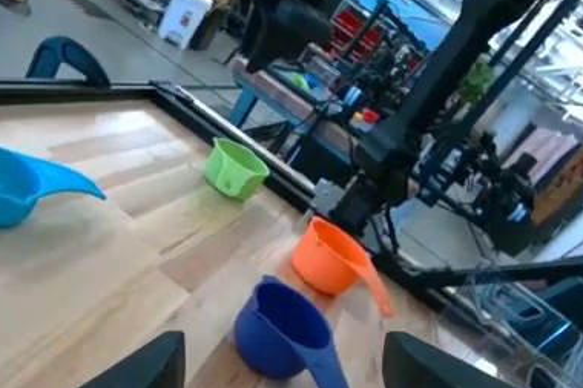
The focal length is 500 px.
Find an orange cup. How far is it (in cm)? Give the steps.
Pixel: (329, 258)
Endpoints: (298, 241), (389, 295)
Size in the image = sqrt((389 - 298)**2 + (295 - 241)**2) = 106 px
Real size ~ 12.0 cm
Distance from the camera = focal length * real size / size in the image = 500 * 12.0 / 106 = 56.6 cm
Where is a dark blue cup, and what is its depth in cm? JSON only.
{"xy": [267, 324], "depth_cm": 37.4}
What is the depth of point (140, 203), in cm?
50.8
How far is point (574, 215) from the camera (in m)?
4.221
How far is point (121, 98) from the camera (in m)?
0.713
